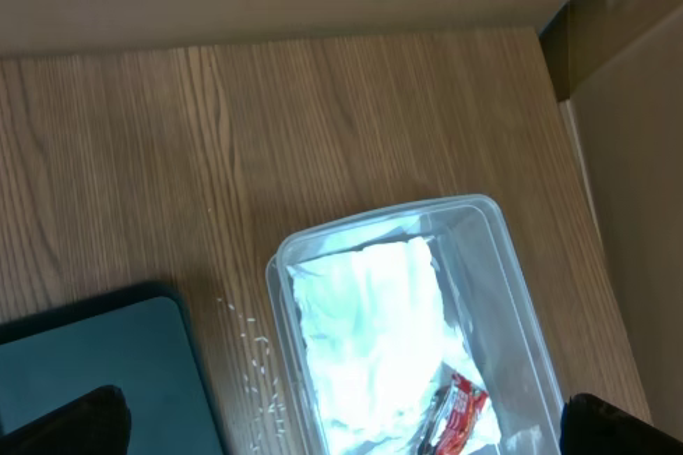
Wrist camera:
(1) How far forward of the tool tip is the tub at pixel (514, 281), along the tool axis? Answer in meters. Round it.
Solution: About 0.25 meters
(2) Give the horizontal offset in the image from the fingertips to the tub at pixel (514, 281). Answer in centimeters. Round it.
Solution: Right: 13 centimeters
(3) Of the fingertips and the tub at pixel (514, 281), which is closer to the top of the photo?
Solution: The tub at pixel (514, 281)
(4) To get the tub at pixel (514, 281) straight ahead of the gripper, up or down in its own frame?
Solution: Down
